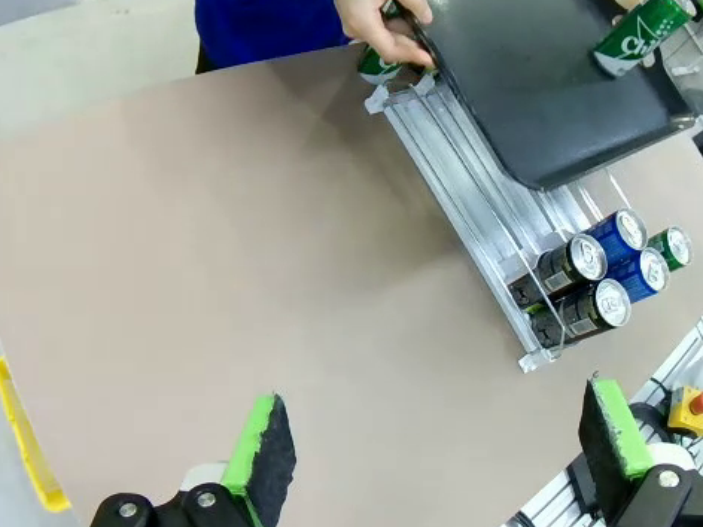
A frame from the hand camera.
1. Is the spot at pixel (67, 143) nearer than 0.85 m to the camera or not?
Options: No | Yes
Yes
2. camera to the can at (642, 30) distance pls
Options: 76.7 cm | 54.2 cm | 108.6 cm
54.2 cm
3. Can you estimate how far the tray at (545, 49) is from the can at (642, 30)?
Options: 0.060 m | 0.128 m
0.128 m
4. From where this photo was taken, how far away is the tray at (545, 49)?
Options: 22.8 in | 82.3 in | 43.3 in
22.8 in
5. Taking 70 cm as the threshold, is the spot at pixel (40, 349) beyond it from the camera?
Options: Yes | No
No
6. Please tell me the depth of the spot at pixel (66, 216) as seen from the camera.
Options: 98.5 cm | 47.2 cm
47.2 cm
